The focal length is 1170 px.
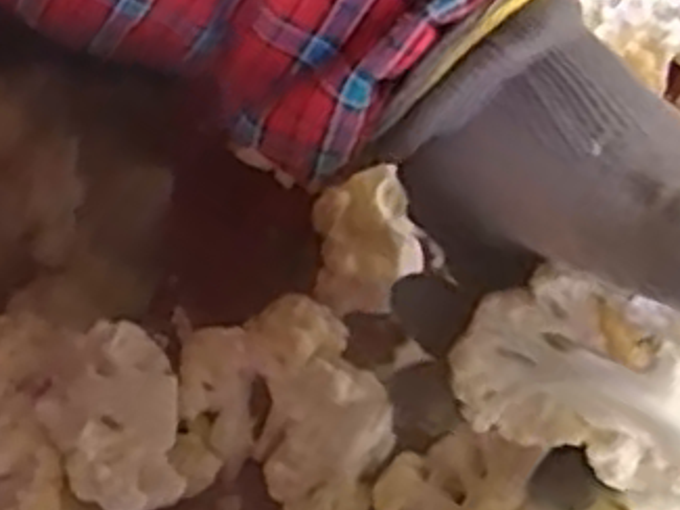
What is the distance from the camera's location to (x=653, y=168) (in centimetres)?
26.5

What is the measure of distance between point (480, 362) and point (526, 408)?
0.024 m

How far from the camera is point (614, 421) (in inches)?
11.79

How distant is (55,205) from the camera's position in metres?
0.453

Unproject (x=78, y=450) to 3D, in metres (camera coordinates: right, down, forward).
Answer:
(-0.079, 0.059, 0.348)

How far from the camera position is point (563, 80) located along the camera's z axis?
0.271m

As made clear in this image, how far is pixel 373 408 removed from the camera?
13.57 inches

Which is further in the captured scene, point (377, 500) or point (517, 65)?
point (377, 500)

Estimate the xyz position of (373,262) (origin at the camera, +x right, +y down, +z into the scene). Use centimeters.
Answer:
(1.0, 0.2, 37.6)

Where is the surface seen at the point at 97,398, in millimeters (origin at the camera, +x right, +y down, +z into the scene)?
(-74, 44, 355)

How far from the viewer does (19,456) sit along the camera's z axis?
1.173 feet

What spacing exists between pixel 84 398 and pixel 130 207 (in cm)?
12.4

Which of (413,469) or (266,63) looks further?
(413,469)

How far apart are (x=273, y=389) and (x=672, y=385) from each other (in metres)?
0.134

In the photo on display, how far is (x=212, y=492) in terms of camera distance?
0.372 m

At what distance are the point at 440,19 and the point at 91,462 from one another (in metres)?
0.171

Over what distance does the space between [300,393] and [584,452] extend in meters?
0.087

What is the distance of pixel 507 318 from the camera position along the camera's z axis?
0.954 feet

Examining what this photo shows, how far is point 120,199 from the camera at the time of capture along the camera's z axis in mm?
463

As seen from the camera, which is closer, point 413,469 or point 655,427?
point 655,427

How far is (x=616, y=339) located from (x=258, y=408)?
12.5cm
